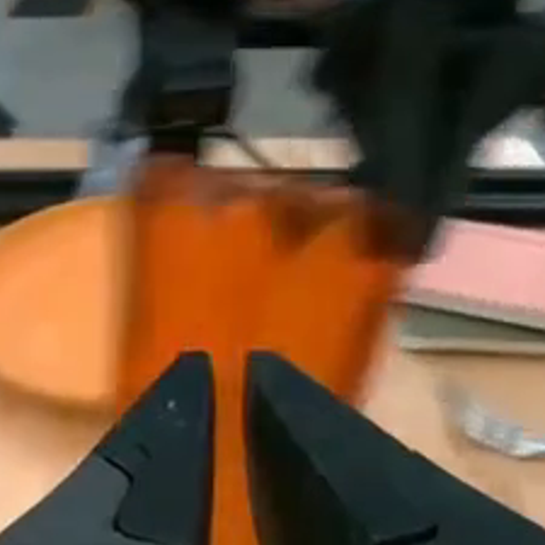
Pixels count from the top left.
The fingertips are 0.27m off the table.
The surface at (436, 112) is 0.25m above the table.
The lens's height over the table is 0.35m.
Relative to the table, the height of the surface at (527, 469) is 0.00m.
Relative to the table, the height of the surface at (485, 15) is 0.27m.
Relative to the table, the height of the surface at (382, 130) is 0.25m.
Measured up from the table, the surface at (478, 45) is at 0.27m.
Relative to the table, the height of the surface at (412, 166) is 0.24m.
